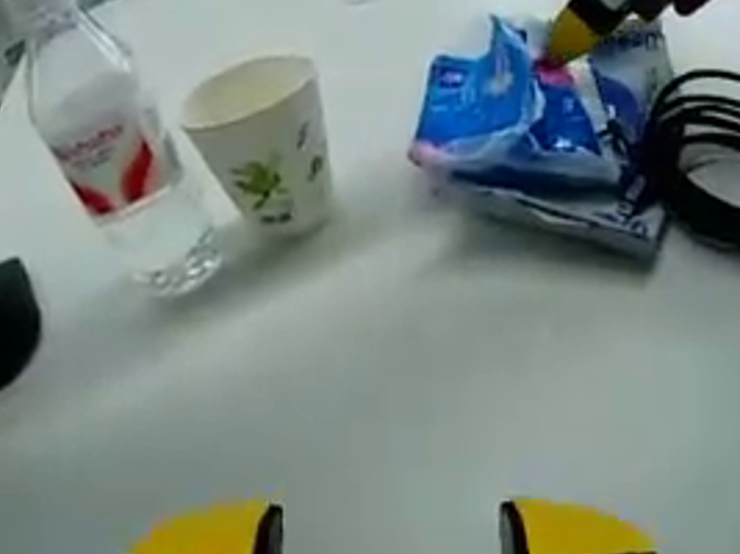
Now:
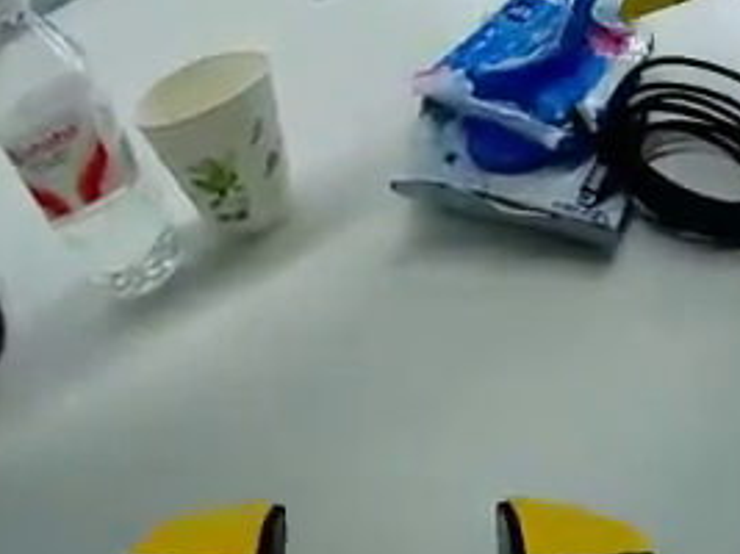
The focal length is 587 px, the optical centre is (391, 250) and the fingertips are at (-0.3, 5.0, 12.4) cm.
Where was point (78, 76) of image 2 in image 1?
[125, 76]
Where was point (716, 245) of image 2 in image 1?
out of view
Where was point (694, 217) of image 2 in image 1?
[730, 229]
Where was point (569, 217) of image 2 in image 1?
[609, 227]
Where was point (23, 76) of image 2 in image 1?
[69, 74]
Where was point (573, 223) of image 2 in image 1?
[612, 233]
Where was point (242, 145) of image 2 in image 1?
[287, 148]
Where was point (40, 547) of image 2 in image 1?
[66, 540]
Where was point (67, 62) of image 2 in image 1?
[114, 61]
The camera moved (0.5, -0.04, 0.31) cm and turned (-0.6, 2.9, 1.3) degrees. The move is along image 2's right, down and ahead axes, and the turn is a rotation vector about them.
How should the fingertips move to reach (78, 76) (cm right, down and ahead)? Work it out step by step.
Same point in image 1: (125, 76)
Lens distortion: too large to triangulate
Depth by eye ≈ 21.9 cm
Right of the camera ≈ -13.4 cm
Down from the camera ≈ -7.5 cm
From the fingertips = (right, down, depth) − fingertips = (-13.4, -7.5, 21.9) − (-0.3, 5.0, 12.4) = (-13.1, -12.5, 9.5) cm
Would closing now pinch that exact spot? no
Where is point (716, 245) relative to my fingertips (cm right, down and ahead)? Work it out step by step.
Same point in image 1: out of view, so can't triangulate
Depth by eye ≈ 23.5 cm
Right of the camera ≈ 14.6 cm
Down from the camera ≈ -0.2 cm
From the fingertips = (right, down, depth) − fingertips = (14.6, -0.2, 23.5) − (-0.3, 5.0, 12.4) = (14.9, -5.2, 11.1) cm
Would closing now pinch that exact spot? no
